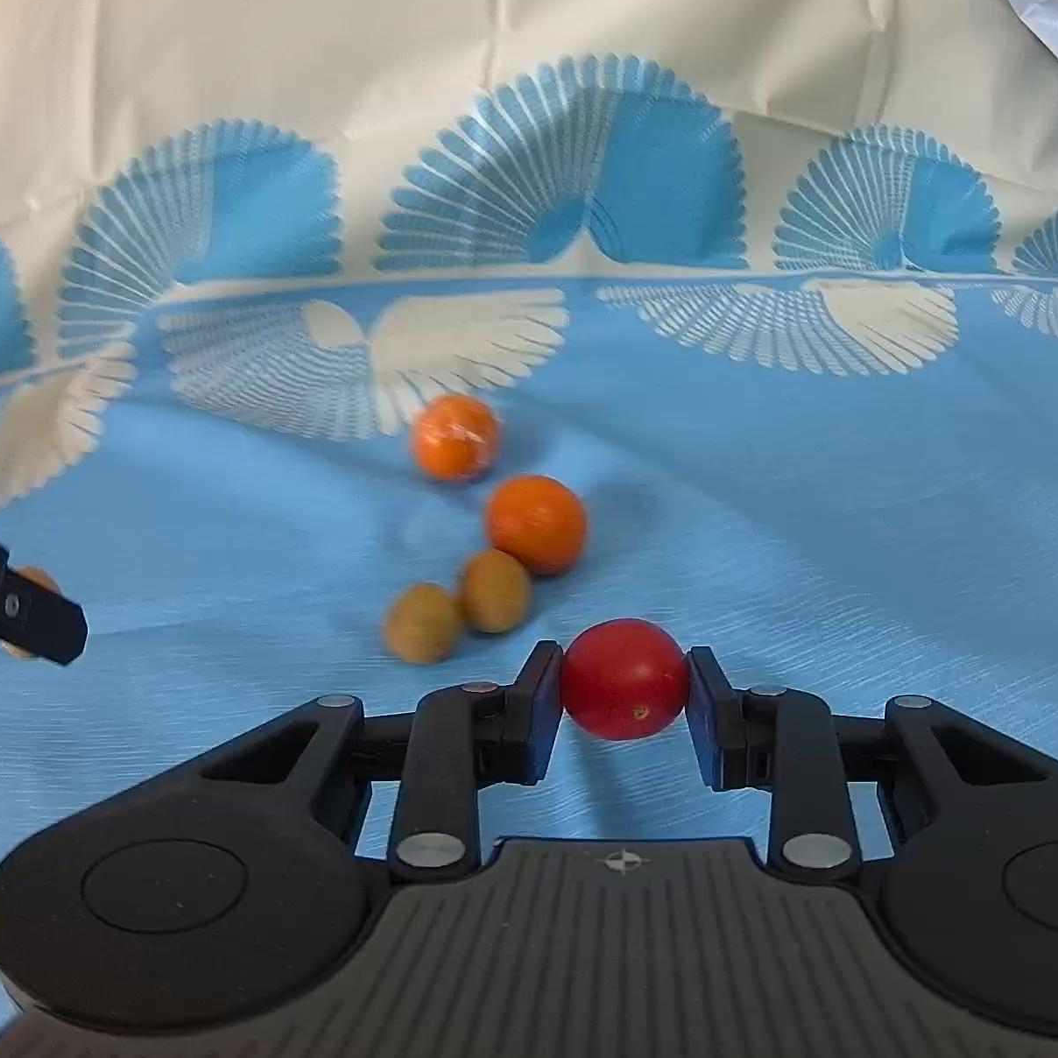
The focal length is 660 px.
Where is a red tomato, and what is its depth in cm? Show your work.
Pixel: (624, 684)
Edge pixels: (620, 619), (628, 739)
Apparent span = √((628 - 620)² + (739 - 619)²) = 120 px
Actual span ≈ 2.4 cm
Depth = focal length × actual span / apparent span = 660 × 2.4 / 120 = 13.2 cm
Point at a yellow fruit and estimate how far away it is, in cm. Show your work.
Pixel: (493, 589)
Edge pixels: (495, 549), (495, 632)
Apparent span = 632 - 549 = 83 px
Actual span ≈ 2.8 cm
Depth = focal length × actual span / apparent span = 660 × 2.8 / 83 = 22.3 cm
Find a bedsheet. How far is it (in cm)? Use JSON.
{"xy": [786, 264], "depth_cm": 46.9}
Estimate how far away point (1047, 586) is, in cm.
22.1
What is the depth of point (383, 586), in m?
0.225
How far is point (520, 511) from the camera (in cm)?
22.2
